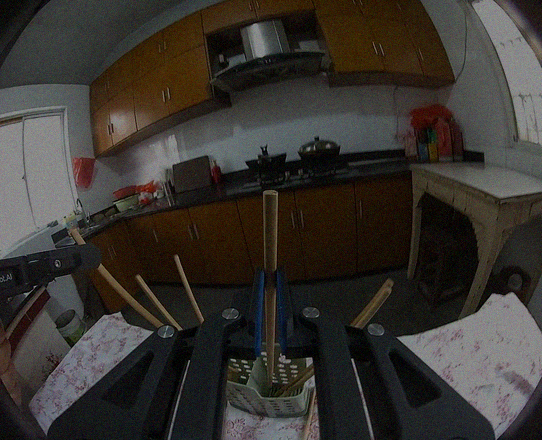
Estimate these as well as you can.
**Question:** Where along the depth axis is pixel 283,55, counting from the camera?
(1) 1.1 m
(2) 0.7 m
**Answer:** (1)

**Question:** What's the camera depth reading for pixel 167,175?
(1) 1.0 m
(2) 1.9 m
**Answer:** (2)

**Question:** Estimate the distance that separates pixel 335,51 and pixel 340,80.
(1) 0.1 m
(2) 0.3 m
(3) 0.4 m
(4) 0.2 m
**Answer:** (2)

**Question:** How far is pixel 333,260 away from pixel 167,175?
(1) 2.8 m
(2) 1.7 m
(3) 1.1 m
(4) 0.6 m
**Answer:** (2)

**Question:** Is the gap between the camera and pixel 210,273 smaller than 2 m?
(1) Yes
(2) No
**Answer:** (1)

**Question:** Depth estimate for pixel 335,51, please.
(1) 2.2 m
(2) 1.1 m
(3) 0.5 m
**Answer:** (2)

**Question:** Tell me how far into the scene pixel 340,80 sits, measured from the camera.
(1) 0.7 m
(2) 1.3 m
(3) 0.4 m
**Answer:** (2)

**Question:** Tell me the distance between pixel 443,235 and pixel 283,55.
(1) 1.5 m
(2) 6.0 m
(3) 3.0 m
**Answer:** (1)

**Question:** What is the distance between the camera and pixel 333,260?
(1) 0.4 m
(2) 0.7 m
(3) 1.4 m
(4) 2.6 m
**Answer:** (3)

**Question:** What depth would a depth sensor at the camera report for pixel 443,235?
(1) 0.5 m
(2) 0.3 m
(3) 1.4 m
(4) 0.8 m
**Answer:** (4)

